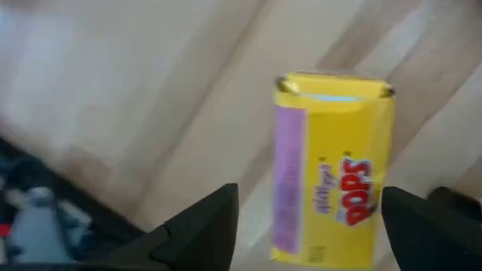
From this photo, how wide is the yellow carton in millimetres? No need to be exact. Leave out the unit.
38
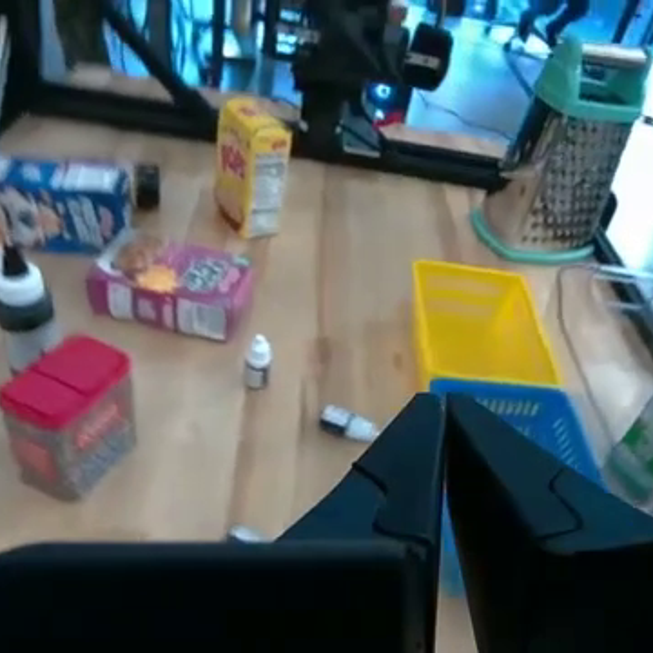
From this photo, how wide is the red carton seen at (x=64, y=401) in millimetres? No need to be exact. Leave out the unit.
78
